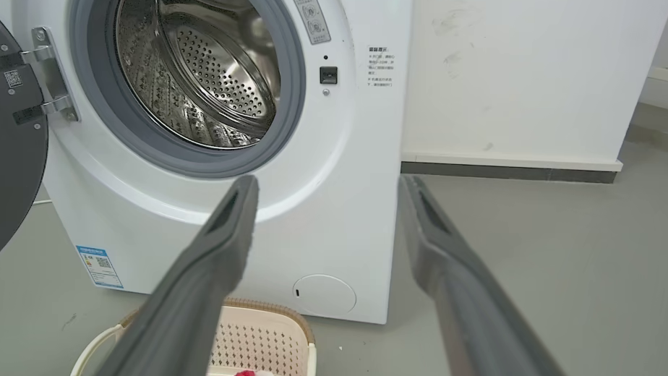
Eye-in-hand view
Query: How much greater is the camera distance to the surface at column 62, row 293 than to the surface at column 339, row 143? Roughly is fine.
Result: ~29 cm.
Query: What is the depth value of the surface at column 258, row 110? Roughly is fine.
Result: ~89 cm.
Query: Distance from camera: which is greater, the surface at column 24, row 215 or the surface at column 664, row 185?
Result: The surface at column 664, row 185.
